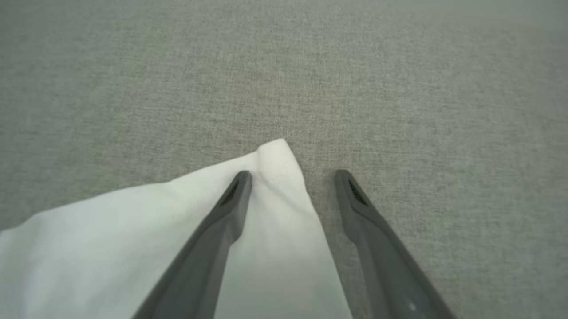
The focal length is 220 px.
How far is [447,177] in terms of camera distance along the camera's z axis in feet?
0.331

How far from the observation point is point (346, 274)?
88 mm

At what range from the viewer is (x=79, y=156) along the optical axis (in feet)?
0.312

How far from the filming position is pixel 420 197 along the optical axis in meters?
0.098

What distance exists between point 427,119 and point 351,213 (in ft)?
0.223

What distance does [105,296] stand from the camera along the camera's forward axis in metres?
0.079

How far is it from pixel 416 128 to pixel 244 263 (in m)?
0.102

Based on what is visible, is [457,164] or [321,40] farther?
[321,40]

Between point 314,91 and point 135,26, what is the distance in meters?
0.111

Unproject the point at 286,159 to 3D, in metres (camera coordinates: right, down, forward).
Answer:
(0.002, 0.000, 0.098)

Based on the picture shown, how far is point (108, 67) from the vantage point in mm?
110

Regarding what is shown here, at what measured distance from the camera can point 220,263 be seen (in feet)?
0.235

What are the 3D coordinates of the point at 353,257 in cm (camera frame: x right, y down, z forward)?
(2.9, 4.1, 8.9)

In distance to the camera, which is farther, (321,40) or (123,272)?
(321,40)

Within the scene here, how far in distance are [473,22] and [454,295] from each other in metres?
0.166

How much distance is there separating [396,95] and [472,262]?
3.33 inches

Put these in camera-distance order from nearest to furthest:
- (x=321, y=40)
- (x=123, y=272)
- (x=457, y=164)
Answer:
1. (x=123, y=272)
2. (x=457, y=164)
3. (x=321, y=40)

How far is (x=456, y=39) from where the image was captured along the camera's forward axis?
131mm

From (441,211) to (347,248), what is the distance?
47 mm

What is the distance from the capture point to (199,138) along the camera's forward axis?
100mm

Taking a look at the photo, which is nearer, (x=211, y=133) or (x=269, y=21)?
(x=211, y=133)

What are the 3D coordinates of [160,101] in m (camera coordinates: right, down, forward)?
(-0.060, -0.028, 0.105)

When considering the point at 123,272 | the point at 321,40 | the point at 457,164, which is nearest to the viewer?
the point at 123,272
